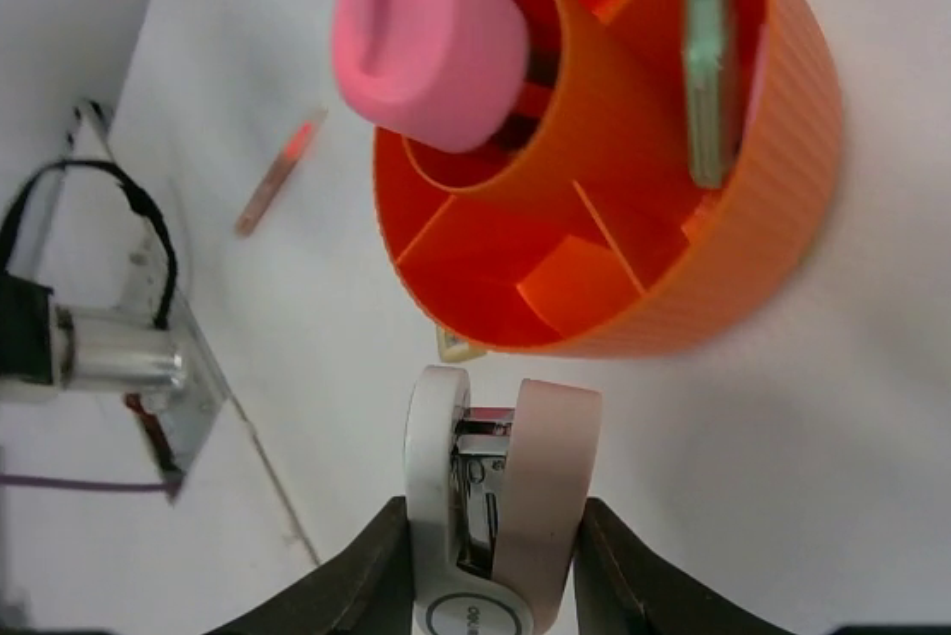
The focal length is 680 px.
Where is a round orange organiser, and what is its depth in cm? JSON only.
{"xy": [608, 228], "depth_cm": 18.7}
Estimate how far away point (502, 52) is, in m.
0.159
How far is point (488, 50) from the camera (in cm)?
15.7
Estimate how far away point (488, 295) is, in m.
0.267
